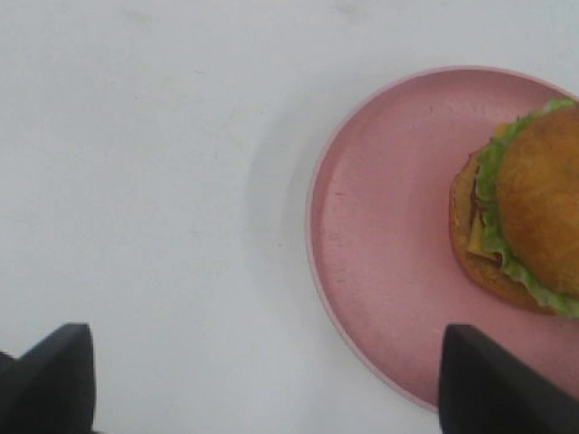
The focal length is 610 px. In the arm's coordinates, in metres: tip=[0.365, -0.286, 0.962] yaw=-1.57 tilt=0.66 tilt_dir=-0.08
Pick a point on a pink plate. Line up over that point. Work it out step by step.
Pink plate: pixel (387, 244)
Going straight down, the gripper lands at: (235, 381)
Error right in the image ≈ 0.086 m
Error up in the image ≈ 0.075 m
Image right, in the arm's axes = (cos(yaw), sin(yaw)) = (cos(-1.57), sin(-1.57)) = (0.001, -1.000)
Image up, in the arm's axes = (-sin(yaw), cos(yaw)) = (1.000, 0.001)
Move = error right * image right + error up * image up = 0.086 * (0.001, -1.000) + 0.075 * (1.000, 0.001) = (0.075, -0.086) m
Target = tip + move = (0.365, -0.286) + (0.075, -0.086) = (0.440, -0.372) m
Distance to move = sqrt(0.075^2 + (-0.086)^2) = 0.114 m
Lined up before moving (within 0.02 m)? 0.114 >= 0.02, so no
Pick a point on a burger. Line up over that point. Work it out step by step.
Burger: pixel (577, 212)
Going straight down, the gripper lands at: (235, 381)
Error right in the image ≈ 0.145 m
Error up in the image ≈ 0.070 m
Image right, in the arm's axes = (cos(yaw), sin(yaw)) = (cos(-1.57), sin(-1.57)) = (0.001, -1.000)
Image up, in the arm's axes = (-sin(yaw), cos(yaw)) = (1.000, 0.001)
Move = error right * image right + error up * image up = 0.145 * (0.001, -1.000) + 0.070 * (1.000, 0.001) = (0.070, -0.145) m
Target = tip + move = (0.365, -0.286) + (0.070, -0.145) = (0.435, -0.431) m
Distance to move = sqrt(0.070^2 + (-0.145)^2) = 0.161 m
Lined up before moving (within 0.02 m)? 0.161 >= 0.02, so no
